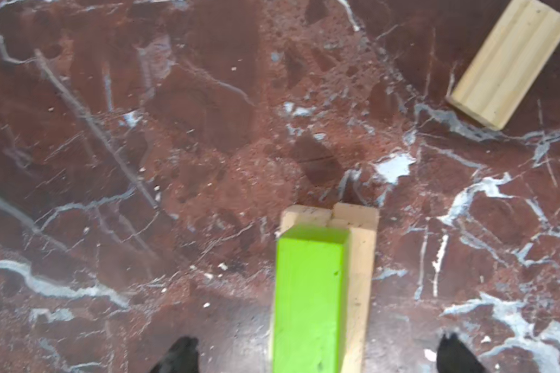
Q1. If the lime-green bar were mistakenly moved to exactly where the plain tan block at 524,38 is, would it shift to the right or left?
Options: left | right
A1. right

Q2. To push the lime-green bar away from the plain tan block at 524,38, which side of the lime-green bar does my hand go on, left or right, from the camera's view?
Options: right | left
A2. right

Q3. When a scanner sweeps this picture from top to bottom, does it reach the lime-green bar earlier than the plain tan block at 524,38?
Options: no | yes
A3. no

